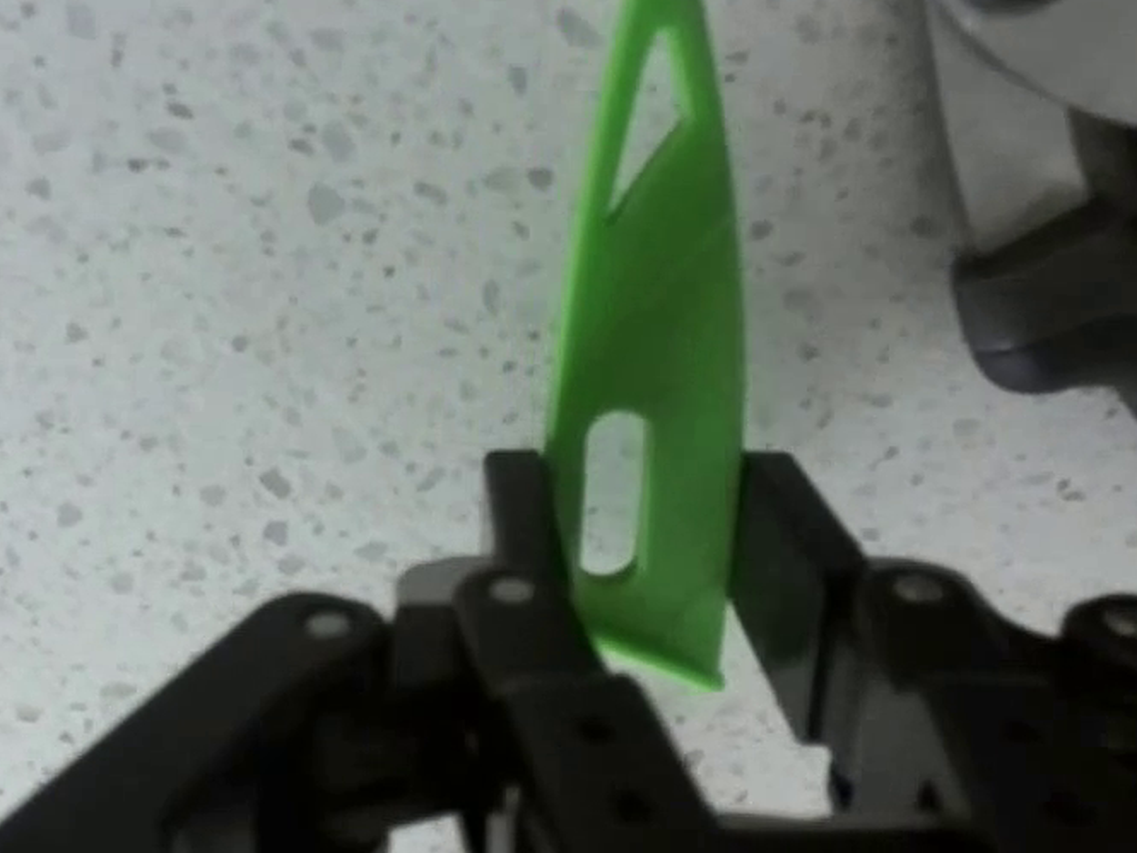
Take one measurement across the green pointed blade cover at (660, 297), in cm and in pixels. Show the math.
Actual size: about 2.3 cm
Edges: (563, 292), (743, 303)
Size in pixels = sqrt((743 - 563)^2 + (303 - 292)^2) = 180 px
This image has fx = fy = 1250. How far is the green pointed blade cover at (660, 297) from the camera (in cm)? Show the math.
Distance from the camera = focal length * actual size / size in pixels = 1250 * 2.3 / 180 = 16.0 cm
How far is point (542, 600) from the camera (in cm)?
12.7
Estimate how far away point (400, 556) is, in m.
0.19
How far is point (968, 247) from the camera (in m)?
0.17
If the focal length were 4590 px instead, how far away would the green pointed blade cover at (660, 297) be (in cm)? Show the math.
Distance from the camera = focal length * actual size / size in pixels = 4590 * 2.3 / 180 = 58.6 cm
